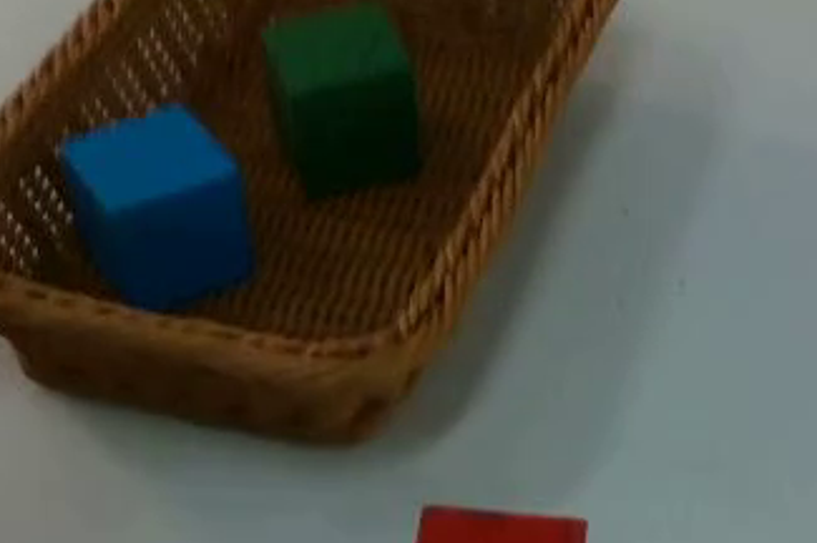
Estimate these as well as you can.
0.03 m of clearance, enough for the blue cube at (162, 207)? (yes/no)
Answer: No
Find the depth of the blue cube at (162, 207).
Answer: 53.6 cm
